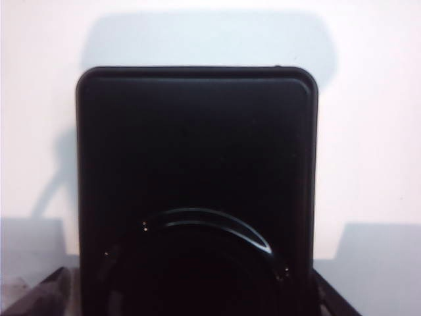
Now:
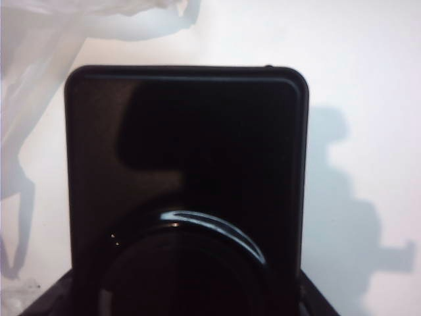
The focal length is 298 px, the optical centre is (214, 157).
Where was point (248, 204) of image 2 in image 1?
moved
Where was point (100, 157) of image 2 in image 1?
moved
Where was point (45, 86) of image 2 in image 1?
out of view
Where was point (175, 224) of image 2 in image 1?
moved
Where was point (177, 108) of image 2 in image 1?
moved
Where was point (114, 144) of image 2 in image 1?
moved
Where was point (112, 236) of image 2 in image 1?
on the gripper
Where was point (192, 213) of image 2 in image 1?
moved
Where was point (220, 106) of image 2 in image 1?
moved
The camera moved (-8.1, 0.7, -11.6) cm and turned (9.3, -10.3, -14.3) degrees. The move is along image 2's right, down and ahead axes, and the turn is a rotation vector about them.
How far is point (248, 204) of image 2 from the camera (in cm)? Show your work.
Match in image 1: it moved, so can't triangulate
Estimated depth ~ 8.1 cm
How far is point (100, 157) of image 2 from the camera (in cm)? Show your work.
Match in image 1: it moved, so can't triangulate
Estimated depth ~ 8.4 cm
